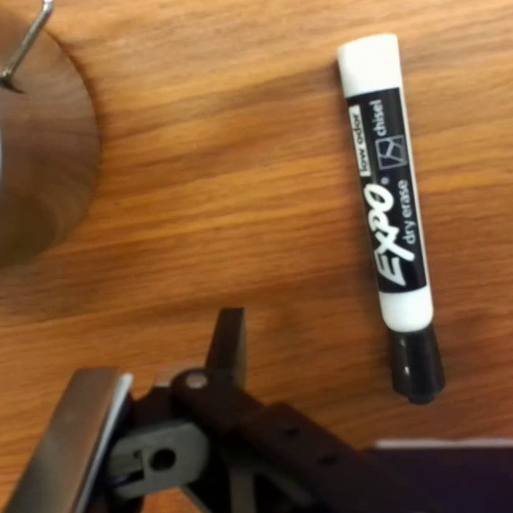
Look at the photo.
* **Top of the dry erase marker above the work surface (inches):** 0.7
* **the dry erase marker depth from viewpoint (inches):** 6.2
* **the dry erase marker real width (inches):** 0.7
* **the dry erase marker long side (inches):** 4.7
